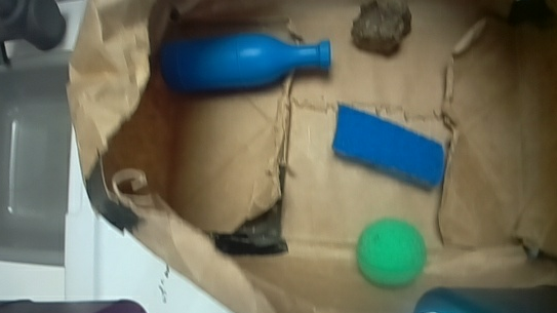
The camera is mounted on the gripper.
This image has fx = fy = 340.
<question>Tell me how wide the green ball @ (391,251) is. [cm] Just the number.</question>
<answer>4.0</answer>
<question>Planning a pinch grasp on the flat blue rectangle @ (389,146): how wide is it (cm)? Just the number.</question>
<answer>3.0</answer>
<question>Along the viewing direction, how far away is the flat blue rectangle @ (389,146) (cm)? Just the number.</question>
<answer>20.6</answer>
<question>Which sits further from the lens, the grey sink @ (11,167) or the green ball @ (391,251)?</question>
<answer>grey sink</answer>
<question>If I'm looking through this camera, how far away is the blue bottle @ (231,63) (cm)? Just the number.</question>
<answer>21.5</answer>
